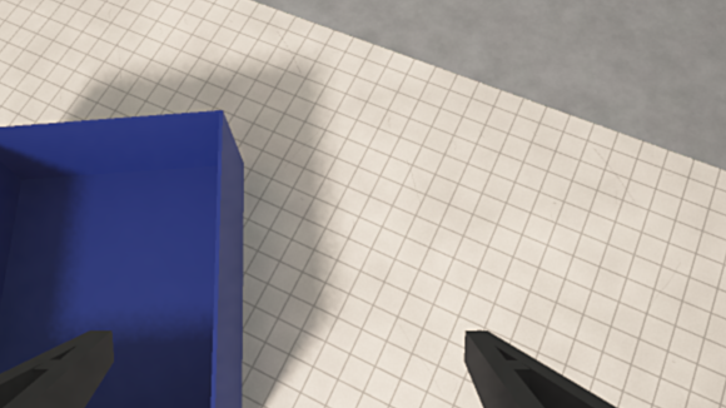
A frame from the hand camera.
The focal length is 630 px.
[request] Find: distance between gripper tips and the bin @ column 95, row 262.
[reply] ~29.8 centimetres
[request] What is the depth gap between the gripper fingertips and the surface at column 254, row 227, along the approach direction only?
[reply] ~26.9 centimetres
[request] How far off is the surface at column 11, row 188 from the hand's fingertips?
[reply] ~34.2 centimetres
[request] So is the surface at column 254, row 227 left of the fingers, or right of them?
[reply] Left
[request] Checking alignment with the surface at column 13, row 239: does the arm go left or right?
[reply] Left
